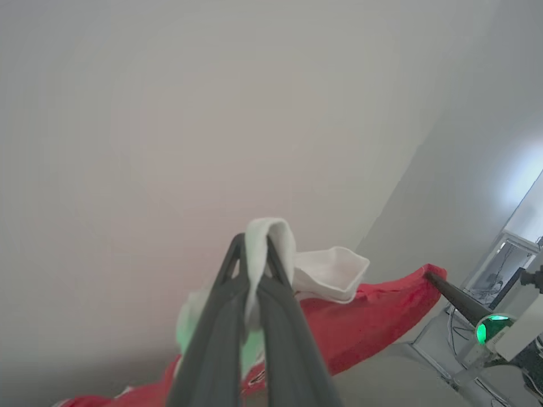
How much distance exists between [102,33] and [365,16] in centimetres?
32.2

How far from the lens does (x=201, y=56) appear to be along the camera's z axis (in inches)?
11.63

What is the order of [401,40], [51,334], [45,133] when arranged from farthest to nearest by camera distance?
[401,40] > [51,334] > [45,133]

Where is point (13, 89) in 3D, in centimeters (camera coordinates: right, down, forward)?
(-22.7, -10.2, 22.6)

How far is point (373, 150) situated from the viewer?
19.44 inches

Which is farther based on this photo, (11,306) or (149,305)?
(149,305)

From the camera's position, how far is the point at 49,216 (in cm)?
27.7

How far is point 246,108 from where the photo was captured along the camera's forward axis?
1.130 feet

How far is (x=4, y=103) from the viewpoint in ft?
0.741

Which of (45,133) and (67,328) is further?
(67,328)

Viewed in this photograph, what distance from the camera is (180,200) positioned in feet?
1.139

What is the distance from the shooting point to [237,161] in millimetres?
368

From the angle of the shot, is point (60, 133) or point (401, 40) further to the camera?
point (401, 40)

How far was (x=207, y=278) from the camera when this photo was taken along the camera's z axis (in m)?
0.417

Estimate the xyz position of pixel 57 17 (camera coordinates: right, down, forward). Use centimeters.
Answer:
(-18.3, -16.1, 22.4)

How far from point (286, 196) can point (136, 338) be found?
313mm

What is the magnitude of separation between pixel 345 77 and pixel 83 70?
321mm

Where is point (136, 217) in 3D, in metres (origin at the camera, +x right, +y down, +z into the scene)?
(-0.164, 0.017, 0.326)

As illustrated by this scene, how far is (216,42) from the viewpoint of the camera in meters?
0.296

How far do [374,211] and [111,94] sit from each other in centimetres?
48.3

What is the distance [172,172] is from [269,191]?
14.6 centimetres

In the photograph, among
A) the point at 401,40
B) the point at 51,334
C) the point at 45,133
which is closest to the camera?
the point at 45,133

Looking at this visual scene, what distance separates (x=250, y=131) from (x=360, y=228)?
1.041ft
